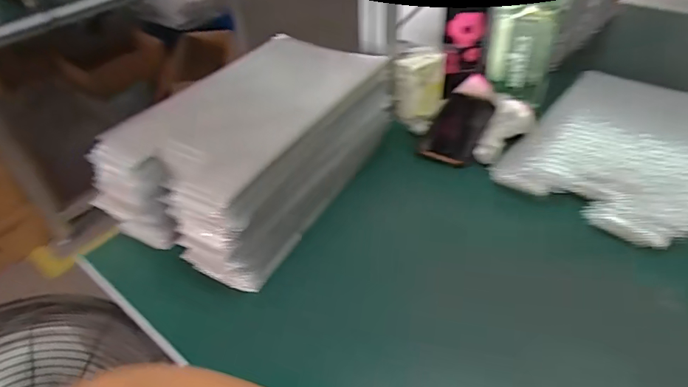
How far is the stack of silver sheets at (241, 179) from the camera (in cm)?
63.1
